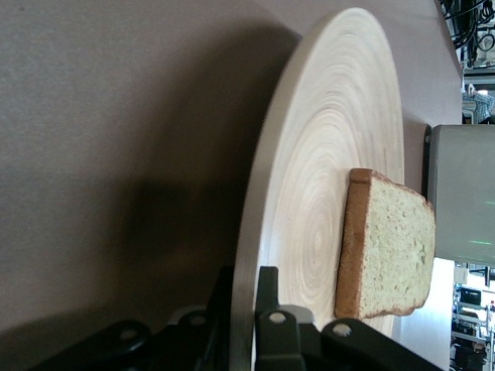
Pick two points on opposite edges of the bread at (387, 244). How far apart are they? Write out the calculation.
True size ≈ 10.8 cm
Edge pixels: (380, 314), (394, 183)
Size in the image = sqrt((394 - 380)^2 + (314 - 183)^2) = 132 px
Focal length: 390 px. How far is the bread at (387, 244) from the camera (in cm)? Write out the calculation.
Distance = focal length * true size / size in the image = 390 * 10.8 / 132 = 31.9 cm
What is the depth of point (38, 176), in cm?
12.4
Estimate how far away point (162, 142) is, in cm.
16.8
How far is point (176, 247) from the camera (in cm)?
17.5
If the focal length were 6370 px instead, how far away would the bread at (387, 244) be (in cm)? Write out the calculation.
Distance = focal length * true size / size in the image = 6370 * 10.8 / 132 = 521.2 cm
